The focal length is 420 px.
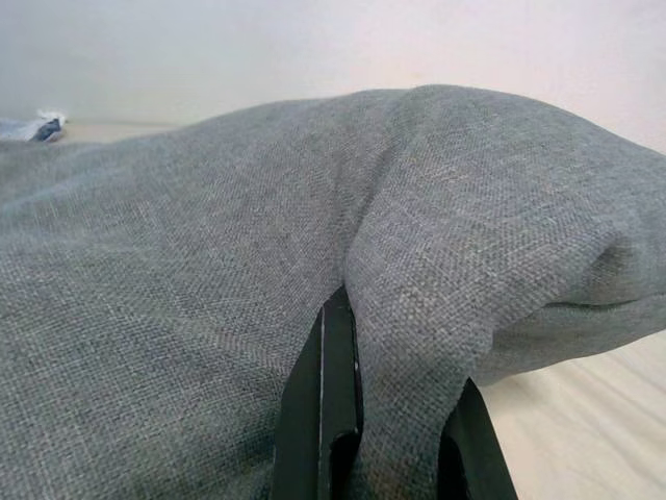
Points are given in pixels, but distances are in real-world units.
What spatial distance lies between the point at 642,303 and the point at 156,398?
0.346 feet

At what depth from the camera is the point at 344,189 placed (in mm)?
117

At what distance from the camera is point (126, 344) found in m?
0.080

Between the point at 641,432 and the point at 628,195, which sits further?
the point at 641,432

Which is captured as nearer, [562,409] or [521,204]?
[521,204]

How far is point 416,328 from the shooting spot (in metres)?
0.064

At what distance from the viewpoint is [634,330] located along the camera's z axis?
0.105m

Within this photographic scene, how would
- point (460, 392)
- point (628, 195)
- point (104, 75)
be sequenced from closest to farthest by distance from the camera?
point (460, 392) < point (628, 195) < point (104, 75)

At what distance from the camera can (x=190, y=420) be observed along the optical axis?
0.076 metres

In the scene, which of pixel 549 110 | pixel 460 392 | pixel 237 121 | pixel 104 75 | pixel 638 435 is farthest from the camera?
pixel 104 75

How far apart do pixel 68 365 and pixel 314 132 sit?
90mm

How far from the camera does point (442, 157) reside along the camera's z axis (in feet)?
0.316

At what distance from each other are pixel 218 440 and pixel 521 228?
65 mm

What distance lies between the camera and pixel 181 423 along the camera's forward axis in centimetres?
7.5

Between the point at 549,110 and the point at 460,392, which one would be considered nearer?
the point at 460,392

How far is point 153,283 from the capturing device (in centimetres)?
9.3

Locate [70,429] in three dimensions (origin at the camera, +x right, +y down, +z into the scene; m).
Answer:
(-0.043, 0.030, 0.070)

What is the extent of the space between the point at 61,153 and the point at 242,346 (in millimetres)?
103

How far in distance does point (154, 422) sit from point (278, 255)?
0.048 m

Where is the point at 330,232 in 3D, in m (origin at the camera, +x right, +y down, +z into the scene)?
(-0.001, -0.003, 0.112)

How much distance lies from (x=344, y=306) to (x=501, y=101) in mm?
77

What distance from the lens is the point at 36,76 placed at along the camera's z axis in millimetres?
838

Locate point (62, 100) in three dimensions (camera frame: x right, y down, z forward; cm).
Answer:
(-54.9, -29.7, 86.1)
